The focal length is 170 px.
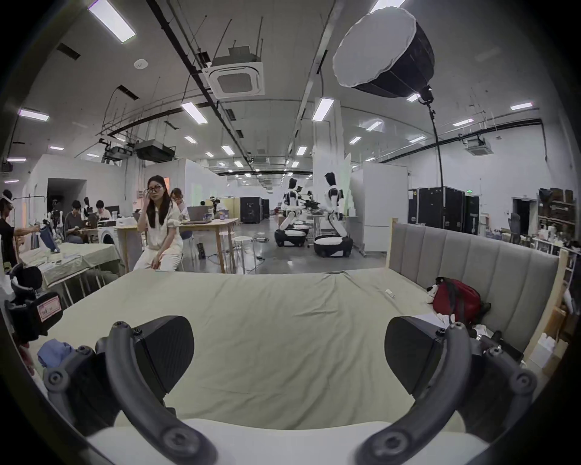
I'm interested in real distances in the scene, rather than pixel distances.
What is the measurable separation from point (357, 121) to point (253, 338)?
793.5cm

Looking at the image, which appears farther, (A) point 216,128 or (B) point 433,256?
(A) point 216,128

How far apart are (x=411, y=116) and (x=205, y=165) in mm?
9477

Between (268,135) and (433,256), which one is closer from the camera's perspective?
(433,256)

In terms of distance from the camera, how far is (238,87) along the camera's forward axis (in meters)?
2.41

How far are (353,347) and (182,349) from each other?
56.1 cm

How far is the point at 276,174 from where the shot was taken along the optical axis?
302.56 inches

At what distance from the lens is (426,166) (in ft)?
17.27

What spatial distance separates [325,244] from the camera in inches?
116.72

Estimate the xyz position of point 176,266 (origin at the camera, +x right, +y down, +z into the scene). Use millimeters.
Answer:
(-964, 287, 1241)

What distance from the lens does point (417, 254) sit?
84.3 centimetres

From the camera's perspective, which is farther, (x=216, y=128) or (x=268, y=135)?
(x=268, y=135)

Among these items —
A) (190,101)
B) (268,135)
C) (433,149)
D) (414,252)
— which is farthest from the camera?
(268,135)

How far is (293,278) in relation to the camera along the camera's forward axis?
1058 mm

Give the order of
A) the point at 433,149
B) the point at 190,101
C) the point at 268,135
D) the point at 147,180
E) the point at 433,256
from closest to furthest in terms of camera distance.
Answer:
the point at 433,256 → the point at 190,101 → the point at 433,149 → the point at 147,180 → the point at 268,135

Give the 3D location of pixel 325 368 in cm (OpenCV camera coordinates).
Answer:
(10.0, 38.7, 38.7)

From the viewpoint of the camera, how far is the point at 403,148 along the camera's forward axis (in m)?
6.53

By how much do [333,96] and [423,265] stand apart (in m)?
6.50

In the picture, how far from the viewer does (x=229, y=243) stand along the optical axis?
95.65 inches

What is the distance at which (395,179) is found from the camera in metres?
2.85

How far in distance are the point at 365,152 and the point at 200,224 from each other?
767.2 centimetres

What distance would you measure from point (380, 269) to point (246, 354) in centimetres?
106.0

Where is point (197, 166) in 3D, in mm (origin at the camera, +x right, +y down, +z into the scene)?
(-4042, -2874, 6461)
